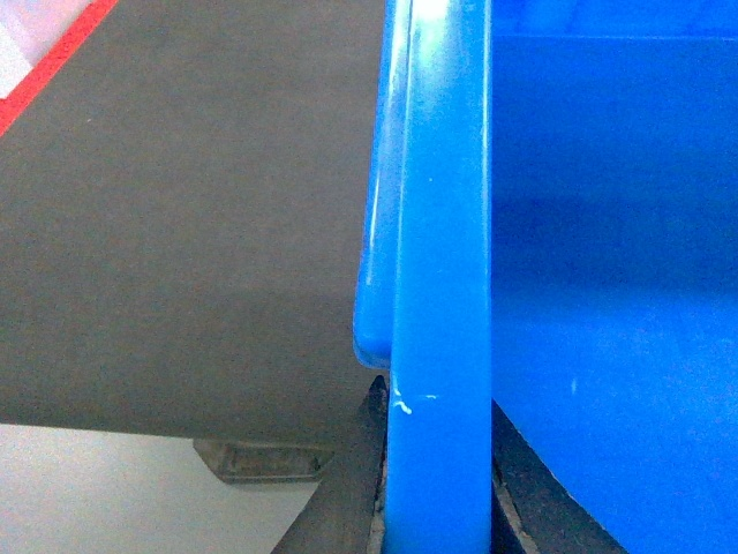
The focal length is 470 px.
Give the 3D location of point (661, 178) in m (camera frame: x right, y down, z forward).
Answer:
(0.149, -0.058, 0.246)

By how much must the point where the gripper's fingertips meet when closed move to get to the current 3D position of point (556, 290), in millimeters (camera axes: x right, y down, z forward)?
(86, -21, 151)

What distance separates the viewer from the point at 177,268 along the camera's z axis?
41.6cm

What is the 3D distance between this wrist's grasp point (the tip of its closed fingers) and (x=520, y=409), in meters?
0.147

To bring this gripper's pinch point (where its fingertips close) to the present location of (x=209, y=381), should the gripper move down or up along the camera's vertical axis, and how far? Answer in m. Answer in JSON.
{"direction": "down", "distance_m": 0.049}

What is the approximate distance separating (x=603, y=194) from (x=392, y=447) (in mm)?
231

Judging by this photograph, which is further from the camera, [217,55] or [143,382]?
[217,55]

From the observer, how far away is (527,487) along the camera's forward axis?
7.2cm

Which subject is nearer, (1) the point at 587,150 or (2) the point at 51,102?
(1) the point at 587,150

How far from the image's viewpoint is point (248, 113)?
1.777ft

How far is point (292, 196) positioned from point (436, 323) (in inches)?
16.18

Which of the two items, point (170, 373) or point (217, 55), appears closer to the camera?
point (170, 373)

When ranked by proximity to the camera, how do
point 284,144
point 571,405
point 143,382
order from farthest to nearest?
point 284,144 → point 143,382 → point 571,405

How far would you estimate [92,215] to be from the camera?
0.462 metres

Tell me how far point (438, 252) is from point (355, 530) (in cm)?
4.4

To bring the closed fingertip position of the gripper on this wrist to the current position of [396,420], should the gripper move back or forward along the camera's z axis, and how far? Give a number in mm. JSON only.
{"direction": "back", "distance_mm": 32}

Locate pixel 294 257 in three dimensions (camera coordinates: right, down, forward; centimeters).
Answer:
(-7.6, -2.7, 41.5)

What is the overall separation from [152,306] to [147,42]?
0.457 metres

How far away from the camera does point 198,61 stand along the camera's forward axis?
0.612 metres

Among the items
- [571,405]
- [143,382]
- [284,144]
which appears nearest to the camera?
[571,405]

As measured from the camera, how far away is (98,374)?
36.4 centimetres

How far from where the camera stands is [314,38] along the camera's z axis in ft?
2.045

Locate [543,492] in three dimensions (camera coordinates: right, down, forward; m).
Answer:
(0.025, 0.031, 0.070)

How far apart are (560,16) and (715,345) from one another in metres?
0.184

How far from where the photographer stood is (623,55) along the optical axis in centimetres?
23.7

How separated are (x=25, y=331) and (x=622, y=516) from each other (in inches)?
17.69

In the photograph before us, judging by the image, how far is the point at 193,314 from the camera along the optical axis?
1.268 ft
